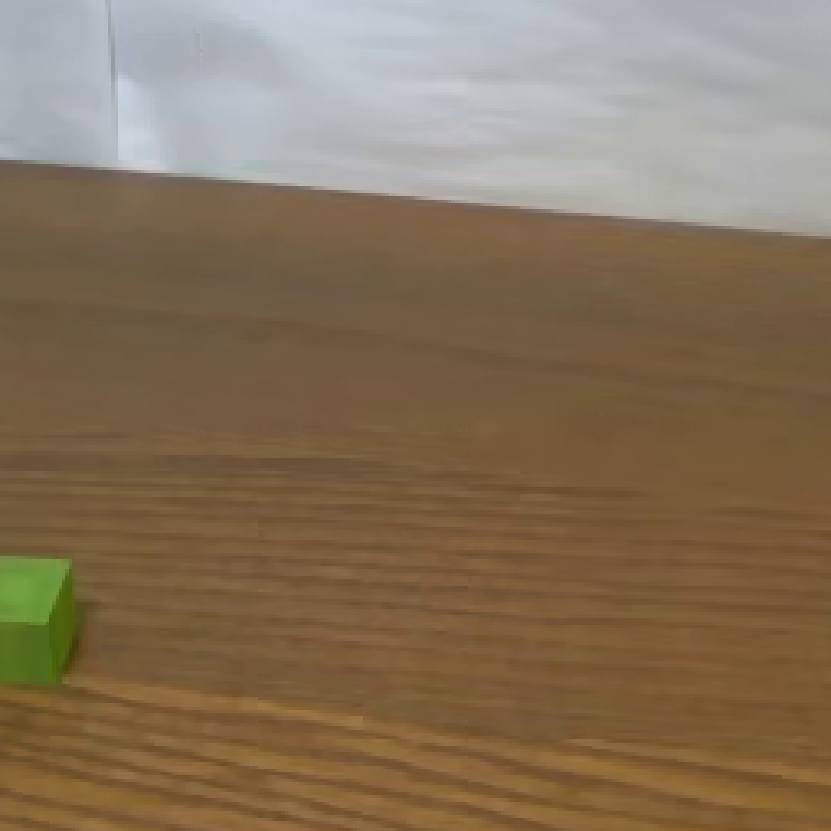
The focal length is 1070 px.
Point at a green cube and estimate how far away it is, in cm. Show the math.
Pixel: (17, 616)
Endpoints: (17, 557), (17, 682)
Apparent size = 682 - 557 = 125 px
Physical size ≈ 3.7 cm
Depth = focal length × physical size / apparent size = 1070 × 3.7 / 125 = 31.7 cm
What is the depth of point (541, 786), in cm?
29.7
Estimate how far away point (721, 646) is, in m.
0.346
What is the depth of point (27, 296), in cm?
51.6
